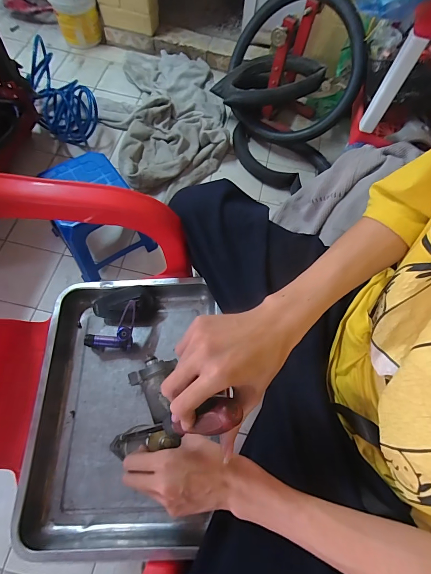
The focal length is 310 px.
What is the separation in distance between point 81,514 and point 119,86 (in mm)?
1592

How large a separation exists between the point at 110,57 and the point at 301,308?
1.814 metres

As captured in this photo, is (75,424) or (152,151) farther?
(152,151)

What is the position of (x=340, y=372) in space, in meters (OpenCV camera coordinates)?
(0.181, 0.123, 0.451)

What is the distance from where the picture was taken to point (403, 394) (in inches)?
11.82

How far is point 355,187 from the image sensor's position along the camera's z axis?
0.919m

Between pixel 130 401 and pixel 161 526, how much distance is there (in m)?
0.177

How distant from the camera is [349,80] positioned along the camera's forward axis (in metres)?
1.082

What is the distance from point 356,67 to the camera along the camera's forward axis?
106.1 cm

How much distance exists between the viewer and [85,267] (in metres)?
0.985

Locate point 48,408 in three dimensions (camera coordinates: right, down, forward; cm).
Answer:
(-28.7, 21.0, 53.8)

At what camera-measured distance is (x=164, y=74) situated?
1439 millimetres

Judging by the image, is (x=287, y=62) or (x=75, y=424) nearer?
(x=75, y=424)

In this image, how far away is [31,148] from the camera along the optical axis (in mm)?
1238

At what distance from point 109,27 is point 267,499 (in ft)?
6.497

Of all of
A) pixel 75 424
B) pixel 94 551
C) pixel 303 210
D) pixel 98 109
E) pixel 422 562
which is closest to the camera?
pixel 422 562

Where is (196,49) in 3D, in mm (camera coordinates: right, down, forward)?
(-89, -1118, 1473)

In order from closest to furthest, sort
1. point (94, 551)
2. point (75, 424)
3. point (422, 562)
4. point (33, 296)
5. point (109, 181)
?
1. point (422, 562)
2. point (94, 551)
3. point (75, 424)
4. point (109, 181)
5. point (33, 296)

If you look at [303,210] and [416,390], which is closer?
[416,390]

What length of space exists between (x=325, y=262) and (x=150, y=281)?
1.054 ft

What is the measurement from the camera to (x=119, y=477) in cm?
46.8

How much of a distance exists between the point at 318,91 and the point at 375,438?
4.075 feet

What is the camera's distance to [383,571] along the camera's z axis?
0.272 meters
